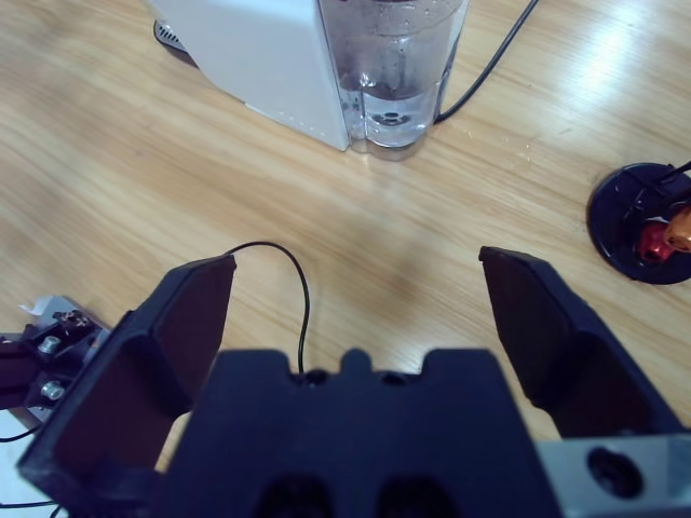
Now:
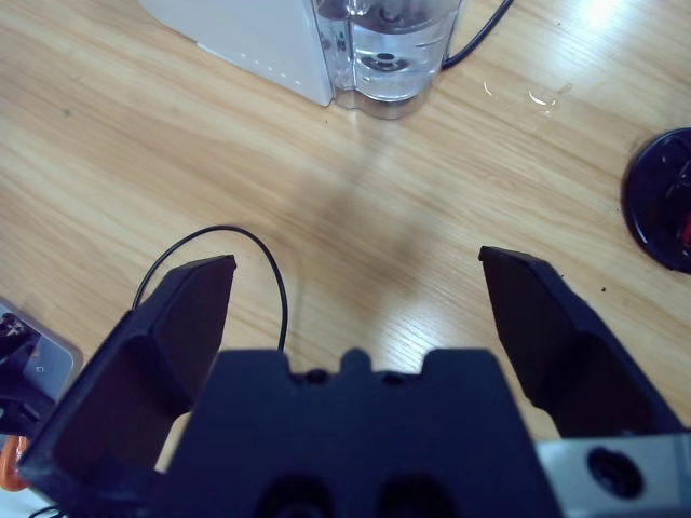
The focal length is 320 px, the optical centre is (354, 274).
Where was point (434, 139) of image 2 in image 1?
[430, 175]
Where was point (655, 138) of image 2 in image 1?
[614, 172]
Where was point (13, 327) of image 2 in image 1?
[81, 320]
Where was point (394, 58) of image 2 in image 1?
[398, 116]
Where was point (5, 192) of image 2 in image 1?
[81, 213]
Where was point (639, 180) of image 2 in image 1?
[600, 206]
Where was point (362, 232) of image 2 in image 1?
[371, 248]
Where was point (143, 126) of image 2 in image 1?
[199, 165]
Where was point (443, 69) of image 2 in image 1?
[435, 123]
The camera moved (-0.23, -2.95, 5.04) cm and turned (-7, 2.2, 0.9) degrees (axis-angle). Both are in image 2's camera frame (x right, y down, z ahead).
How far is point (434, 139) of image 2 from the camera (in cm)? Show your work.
In image 1: (430, 175)
Lens distortion: small
With the camera's turn undone = (430, 175) rotated by (7, -2.2, -0.9) degrees = (418, 130)
Disparity in x = 418 - 434 = -16 px
Pixels from centre = 418 - 354 = 64 px
Depth = (focal length * move right - pixels from centre * move ahead) / disparity = (320 * (-0.23) - 64 * 5.04) / (-16) = (-73.6 - 322.56) / (-16) = -396.16 / (-16) = 24.8 cm
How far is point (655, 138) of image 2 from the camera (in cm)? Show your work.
In image 1: (614, 172)
Lens distortion: too large to triangulate
Depth ~ 23.2 cm
